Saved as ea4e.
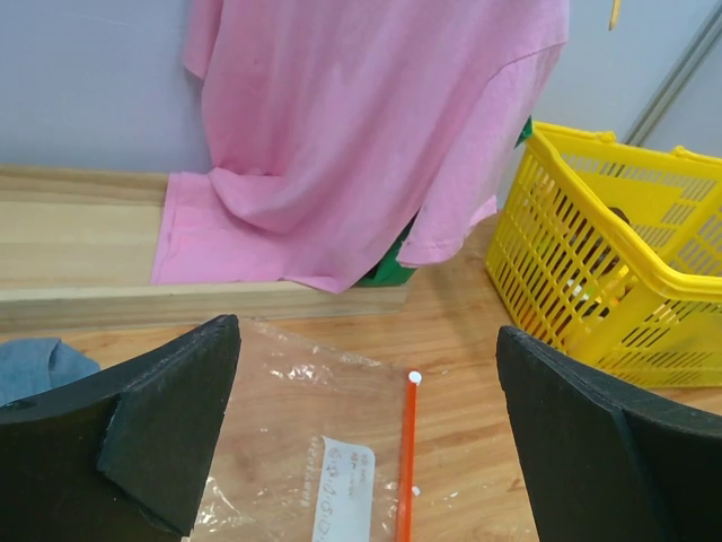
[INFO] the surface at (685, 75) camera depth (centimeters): 81.1
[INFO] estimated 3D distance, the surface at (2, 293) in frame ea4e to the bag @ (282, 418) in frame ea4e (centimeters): 29.9
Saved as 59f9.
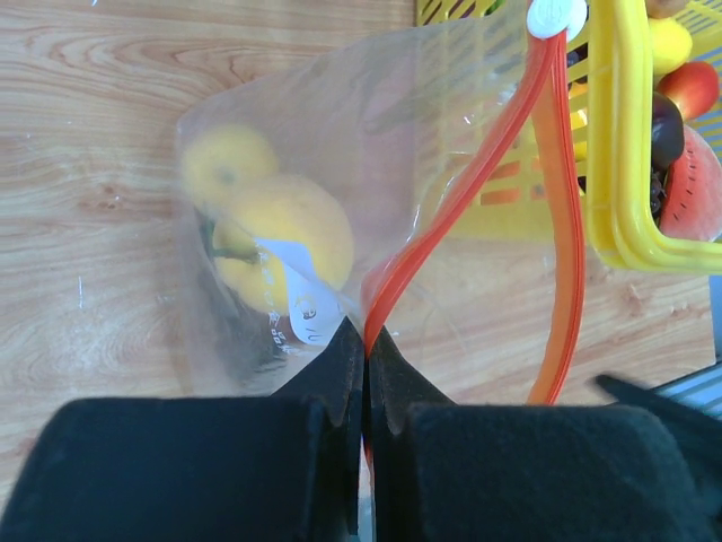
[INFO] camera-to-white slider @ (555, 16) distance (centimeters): 13.3
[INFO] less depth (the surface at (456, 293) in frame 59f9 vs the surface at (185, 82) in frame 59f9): surface at (185, 82) in frame 59f9
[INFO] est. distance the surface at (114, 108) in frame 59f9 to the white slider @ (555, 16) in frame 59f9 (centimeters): 29.4
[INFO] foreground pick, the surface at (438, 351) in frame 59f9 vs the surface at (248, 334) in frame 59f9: surface at (248, 334) in frame 59f9
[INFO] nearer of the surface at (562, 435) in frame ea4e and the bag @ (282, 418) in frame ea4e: surface at (562, 435) in frame ea4e
